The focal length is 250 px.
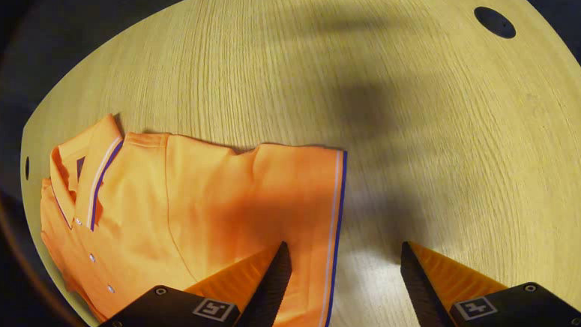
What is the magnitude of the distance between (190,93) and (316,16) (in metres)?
0.128

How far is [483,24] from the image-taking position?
137 mm

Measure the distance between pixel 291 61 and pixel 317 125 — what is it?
61 mm

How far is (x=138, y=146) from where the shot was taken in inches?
6.94

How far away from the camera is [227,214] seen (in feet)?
0.506

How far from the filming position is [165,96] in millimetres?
183

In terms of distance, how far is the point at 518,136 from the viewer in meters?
0.117

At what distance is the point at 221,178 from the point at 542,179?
24.0 centimetres

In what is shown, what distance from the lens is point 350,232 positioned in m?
0.140

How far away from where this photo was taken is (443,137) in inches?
5.19

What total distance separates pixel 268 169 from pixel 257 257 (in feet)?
0.202

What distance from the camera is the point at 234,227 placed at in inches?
6.00

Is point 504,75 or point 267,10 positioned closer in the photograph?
point 504,75

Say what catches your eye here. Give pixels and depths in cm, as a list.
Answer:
- pale wooden desk [280,68]: 16.4 cm

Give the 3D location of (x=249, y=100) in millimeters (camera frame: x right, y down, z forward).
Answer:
(-31, -50, 164)

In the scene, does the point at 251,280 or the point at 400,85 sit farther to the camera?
the point at 400,85

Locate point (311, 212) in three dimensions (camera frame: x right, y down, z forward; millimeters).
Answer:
(12, 34, 146)

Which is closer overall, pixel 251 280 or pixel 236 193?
pixel 251 280
